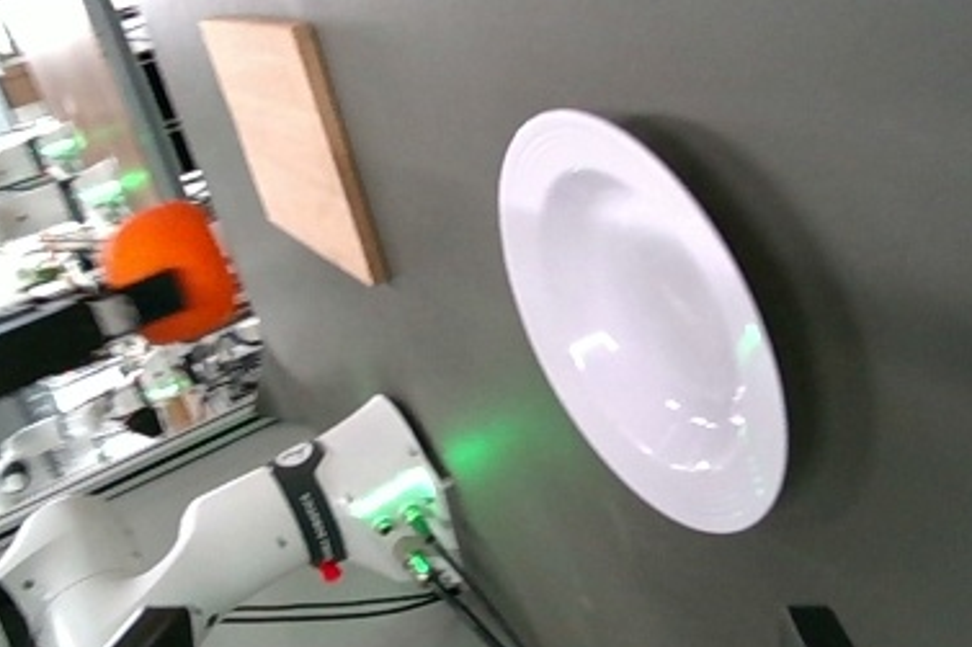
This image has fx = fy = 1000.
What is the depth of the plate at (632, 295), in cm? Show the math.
Physical size ~ 21.3 cm
Edge pixels: (539, 116), (744, 526)
Apparent size = sqrt((744 - 539)**2 + (526 - 116)**2) = 458 px
Distance from the camera = focal length * physical size / apparent size = 1000 * 21.3 / 458 = 46.5 cm
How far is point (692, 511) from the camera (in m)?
0.497
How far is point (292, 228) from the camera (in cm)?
108.6
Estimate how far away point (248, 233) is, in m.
1.378
